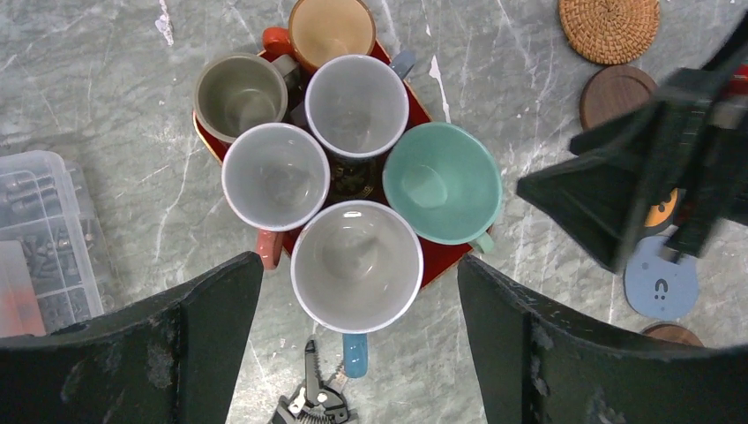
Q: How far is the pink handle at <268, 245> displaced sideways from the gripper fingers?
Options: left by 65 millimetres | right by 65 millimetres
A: left by 65 millimetres
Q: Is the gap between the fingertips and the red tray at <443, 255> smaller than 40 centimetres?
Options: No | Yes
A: Yes
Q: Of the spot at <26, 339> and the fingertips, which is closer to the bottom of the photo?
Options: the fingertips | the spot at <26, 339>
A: the spot at <26, 339>
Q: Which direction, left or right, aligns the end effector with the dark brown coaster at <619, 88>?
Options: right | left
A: right
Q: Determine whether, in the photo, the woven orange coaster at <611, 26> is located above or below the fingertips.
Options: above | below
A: above
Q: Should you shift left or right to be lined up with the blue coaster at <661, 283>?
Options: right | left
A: right
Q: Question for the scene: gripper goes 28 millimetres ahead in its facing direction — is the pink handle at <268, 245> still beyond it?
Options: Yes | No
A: Yes
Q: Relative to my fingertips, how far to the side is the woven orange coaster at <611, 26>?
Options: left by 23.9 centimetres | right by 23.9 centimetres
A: right by 23.9 centimetres
